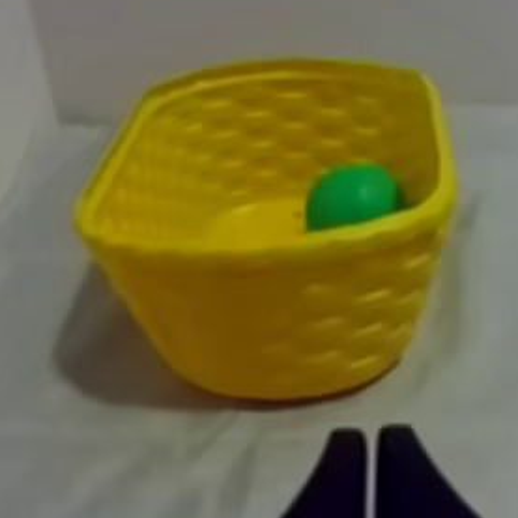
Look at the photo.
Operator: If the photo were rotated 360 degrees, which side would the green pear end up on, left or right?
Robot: Right
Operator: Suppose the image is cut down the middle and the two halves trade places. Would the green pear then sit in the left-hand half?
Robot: Yes
